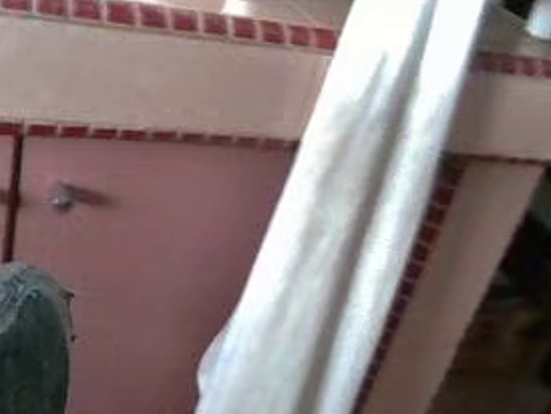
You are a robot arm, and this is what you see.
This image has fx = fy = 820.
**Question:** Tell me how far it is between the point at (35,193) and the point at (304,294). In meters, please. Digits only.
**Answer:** 0.206

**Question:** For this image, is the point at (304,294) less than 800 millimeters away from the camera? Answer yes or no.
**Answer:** Yes.

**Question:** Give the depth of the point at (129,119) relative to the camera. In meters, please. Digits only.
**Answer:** 0.511

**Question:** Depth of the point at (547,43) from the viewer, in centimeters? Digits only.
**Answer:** 69.8

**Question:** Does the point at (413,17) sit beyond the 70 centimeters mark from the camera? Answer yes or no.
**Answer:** No.

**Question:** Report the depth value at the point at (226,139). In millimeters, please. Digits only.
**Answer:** 548

